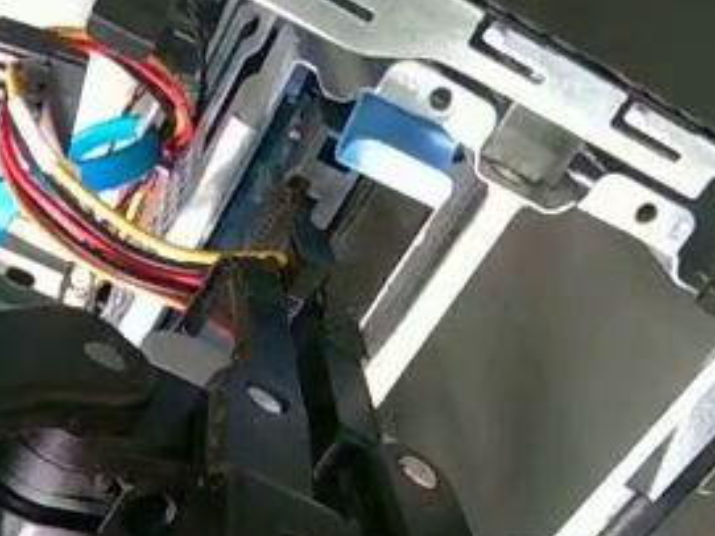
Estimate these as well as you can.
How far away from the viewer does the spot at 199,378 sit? 12.5 centimetres from the camera.
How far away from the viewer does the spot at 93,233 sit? 15.5 centimetres from the camera.
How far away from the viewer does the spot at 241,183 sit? 16.4 centimetres from the camera.
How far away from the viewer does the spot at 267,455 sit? 10.8 centimetres from the camera.
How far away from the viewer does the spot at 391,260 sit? 16.8 centimetres from the camera.
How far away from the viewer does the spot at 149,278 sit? 15.6 centimetres from the camera.
